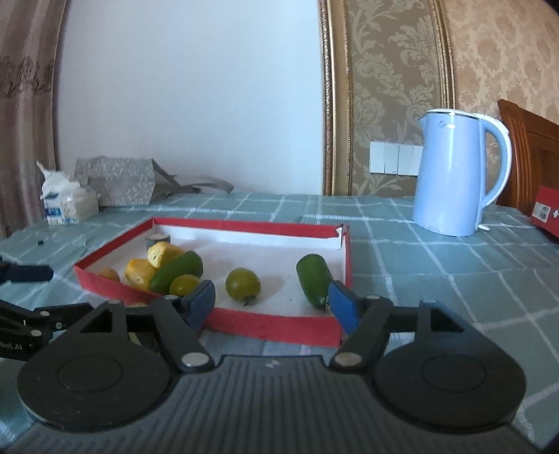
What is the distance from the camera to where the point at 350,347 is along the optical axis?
0.201 feet

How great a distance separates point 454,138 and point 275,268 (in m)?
0.388

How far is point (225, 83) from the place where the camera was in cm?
76.0

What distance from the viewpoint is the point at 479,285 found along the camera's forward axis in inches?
9.65

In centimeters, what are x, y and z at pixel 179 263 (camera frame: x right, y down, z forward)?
(-10.1, 4.7, 27.0)

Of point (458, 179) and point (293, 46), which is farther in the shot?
point (293, 46)

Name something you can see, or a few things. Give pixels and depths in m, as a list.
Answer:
- shallow red box (279, 326): 0.191 m
- light blue kettle (457, 174): 0.378 m

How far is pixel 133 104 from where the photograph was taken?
0.824 meters

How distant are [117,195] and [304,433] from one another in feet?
2.254

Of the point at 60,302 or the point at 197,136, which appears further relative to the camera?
the point at 197,136

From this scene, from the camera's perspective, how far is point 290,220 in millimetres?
485

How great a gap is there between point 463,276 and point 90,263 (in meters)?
0.491

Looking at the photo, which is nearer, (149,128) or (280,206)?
(280,206)

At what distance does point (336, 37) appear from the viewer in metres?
0.579

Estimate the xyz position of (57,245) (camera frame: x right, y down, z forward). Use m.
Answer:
(-0.412, 0.047, 0.376)

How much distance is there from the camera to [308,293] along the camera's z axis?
242 millimetres

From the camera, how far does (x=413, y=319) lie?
7.8 cm

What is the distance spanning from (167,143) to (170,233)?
22.61 inches
